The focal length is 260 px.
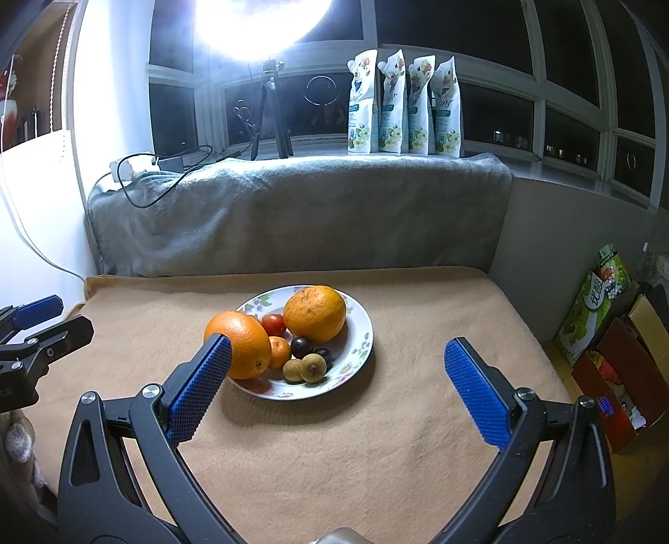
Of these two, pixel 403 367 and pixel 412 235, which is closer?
pixel 403 367

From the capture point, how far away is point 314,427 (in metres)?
0.208

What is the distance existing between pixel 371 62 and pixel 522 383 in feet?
1.878

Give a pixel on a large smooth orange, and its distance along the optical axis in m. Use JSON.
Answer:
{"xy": [240, 342], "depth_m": 0.210}

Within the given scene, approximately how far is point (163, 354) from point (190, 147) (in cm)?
99.1

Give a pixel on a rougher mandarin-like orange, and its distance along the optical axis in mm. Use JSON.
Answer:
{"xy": [316, 312], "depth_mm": 274}

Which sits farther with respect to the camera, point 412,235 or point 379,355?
point 412,235

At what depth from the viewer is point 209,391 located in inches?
3.28

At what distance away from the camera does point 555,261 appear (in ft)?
1.330

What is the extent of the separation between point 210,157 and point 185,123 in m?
0.208

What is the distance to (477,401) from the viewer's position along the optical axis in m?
0.075

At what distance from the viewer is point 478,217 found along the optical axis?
1.198 ft

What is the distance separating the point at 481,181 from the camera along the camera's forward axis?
0.336 m

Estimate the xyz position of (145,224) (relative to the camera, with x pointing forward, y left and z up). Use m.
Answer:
(0.369, 0.345, 0.071)

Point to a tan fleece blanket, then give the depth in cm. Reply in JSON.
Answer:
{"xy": [376, 439], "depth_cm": 19.2}

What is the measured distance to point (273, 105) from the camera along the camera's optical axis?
1.290 feet

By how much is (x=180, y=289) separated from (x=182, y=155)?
79.8 centimetres

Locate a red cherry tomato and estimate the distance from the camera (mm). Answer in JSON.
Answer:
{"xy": [274, 323], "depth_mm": 308}

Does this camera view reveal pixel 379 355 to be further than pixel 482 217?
No

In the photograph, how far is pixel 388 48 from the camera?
78.9cm

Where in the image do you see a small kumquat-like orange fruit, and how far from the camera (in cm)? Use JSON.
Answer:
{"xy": [279, 350], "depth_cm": 26.2}

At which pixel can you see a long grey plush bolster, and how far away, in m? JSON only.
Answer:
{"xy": [292, 209], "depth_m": 0.364}

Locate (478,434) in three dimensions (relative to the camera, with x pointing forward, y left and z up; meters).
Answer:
(0.177, -0.134, -0.160)
